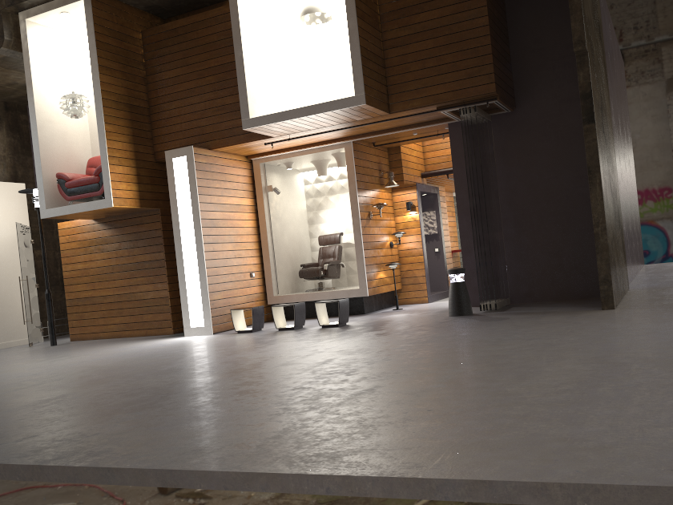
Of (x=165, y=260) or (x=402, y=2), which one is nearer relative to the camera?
(x=402, y=2)

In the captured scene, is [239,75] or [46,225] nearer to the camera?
[239,75]

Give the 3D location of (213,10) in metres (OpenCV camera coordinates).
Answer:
(-2.04, -4.02, 11.89)

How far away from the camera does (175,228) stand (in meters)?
11.8

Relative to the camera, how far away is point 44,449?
4221 mm

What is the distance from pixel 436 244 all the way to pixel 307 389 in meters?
9.79

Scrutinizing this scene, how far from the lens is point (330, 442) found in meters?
3.64

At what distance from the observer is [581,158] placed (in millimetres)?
10804

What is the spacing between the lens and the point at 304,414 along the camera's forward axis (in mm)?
4443

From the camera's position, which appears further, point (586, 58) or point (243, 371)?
point (586, 58)

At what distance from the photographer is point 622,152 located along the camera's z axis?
48.5 feet

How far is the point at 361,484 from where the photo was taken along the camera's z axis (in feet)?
9.90

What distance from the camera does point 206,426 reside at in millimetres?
4368

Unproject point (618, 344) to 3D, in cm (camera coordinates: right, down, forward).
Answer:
(237, 77, 593)

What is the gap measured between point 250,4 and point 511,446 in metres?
9.26

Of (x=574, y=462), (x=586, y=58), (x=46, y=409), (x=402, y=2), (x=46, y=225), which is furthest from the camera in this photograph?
(x=46, y=225)

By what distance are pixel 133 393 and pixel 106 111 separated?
6779mm

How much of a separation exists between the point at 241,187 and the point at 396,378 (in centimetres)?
797

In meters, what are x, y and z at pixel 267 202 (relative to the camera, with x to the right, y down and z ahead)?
(-1.27, -0.92, 13.17)

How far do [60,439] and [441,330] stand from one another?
5.01 m

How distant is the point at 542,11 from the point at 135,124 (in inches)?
270

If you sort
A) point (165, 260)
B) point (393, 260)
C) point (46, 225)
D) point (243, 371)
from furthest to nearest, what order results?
point (46, 225), point (393, 260), point (165, 260), point (243, 371)

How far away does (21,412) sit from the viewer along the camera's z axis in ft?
18.7
